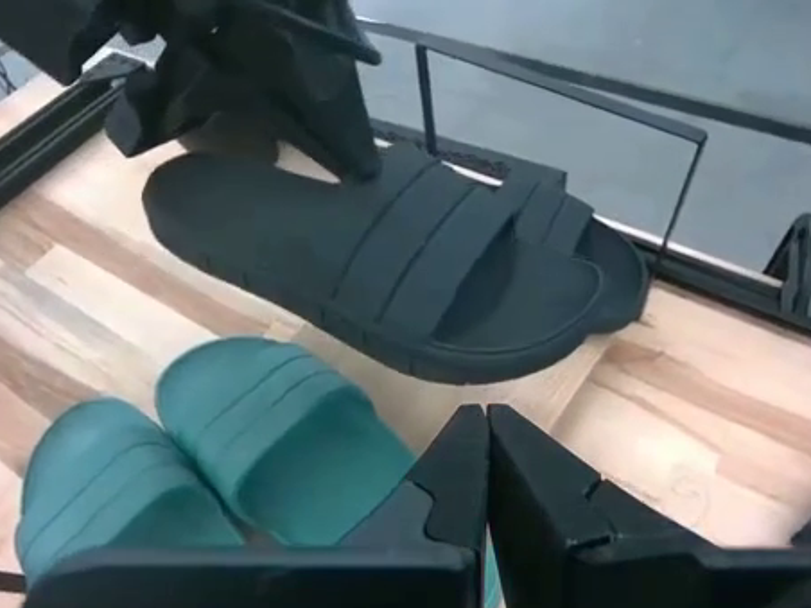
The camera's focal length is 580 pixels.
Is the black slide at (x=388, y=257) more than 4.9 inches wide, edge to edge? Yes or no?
no
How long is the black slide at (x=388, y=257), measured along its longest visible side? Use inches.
Probably 8 inches.
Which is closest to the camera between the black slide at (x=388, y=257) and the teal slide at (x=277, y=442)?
It looks like the black slide is nearer.
